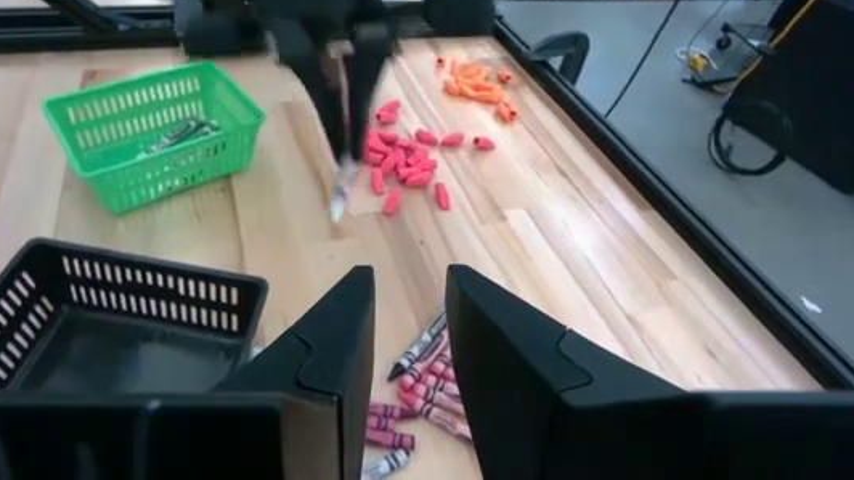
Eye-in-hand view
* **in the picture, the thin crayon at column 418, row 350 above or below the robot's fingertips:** below
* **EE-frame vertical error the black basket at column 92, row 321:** 14 cm down
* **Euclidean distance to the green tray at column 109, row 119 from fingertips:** 44 cm
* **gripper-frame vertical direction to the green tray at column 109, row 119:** down
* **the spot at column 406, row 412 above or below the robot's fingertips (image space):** below
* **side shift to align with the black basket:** 20 cm to the left
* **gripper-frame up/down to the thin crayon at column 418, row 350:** 17 cm down
